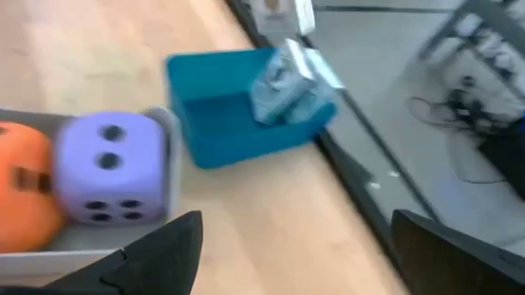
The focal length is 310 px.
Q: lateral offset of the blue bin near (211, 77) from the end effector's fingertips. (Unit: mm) 82 millimeters left
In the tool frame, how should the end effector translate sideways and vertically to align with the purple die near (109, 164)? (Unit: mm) 134 millimeters left; 25 millimeters down
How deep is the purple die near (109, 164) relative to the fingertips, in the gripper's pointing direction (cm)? 13.1 centimeters
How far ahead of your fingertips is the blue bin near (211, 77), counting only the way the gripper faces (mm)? 315 millimeters
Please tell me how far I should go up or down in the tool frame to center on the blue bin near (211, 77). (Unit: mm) 28 millimeters up
